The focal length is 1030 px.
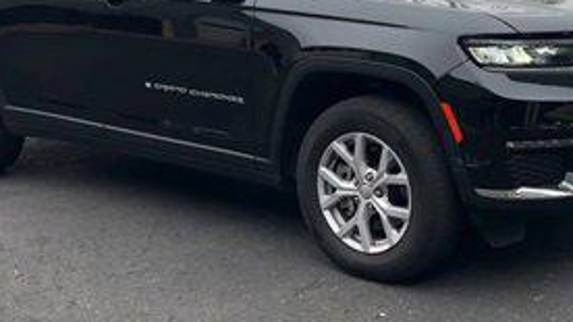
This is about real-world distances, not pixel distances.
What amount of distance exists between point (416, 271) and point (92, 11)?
2289 mm

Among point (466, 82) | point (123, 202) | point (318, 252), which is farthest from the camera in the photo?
point (123, 202)

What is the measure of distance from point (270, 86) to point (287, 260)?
2.69 feet

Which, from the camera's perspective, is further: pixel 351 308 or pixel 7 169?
pixel 7 169

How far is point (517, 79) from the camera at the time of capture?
13.3 feet

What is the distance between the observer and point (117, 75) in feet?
18.0

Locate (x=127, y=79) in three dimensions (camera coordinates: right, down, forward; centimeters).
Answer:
(-82, -42, 543)

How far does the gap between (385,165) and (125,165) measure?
9.27ft

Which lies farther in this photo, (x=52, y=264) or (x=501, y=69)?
(x=52, y=264)

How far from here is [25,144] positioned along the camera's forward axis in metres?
7.54

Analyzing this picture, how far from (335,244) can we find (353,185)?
30 cm

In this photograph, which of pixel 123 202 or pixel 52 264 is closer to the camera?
pixel 52 264

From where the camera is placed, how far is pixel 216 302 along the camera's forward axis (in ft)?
14.6

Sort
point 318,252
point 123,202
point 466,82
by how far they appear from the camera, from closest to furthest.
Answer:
point 466,82 < point 318,252 < point 123,202

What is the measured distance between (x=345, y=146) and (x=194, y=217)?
4.56 ft

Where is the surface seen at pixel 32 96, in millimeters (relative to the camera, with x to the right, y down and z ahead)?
(-1446, -374, 6071)

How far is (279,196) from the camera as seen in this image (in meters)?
5.97

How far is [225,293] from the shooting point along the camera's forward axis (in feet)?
14.9

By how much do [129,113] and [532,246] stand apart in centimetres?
218

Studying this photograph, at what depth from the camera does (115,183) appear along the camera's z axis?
6393 mm

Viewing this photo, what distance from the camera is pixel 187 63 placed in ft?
16.7

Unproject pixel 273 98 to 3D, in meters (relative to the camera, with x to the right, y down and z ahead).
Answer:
(-0.06, -0.29, 4.75)

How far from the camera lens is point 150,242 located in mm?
5266
